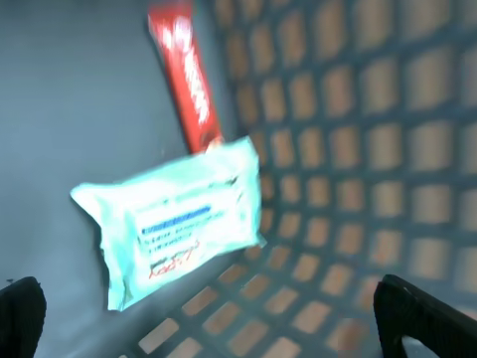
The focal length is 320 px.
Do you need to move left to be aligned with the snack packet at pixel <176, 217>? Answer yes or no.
yes
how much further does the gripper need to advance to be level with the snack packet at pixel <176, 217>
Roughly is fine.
I'd say 11 centimeters.
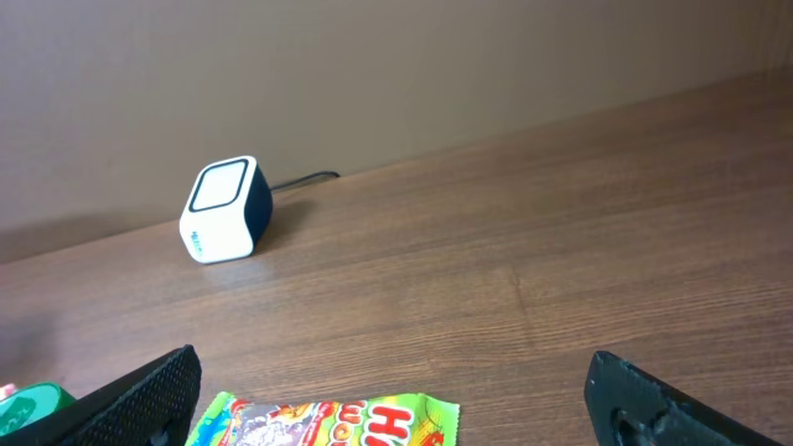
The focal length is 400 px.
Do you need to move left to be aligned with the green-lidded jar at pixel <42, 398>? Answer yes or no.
yes
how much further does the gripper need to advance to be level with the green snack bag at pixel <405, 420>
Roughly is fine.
I'd say 9 centimeters.
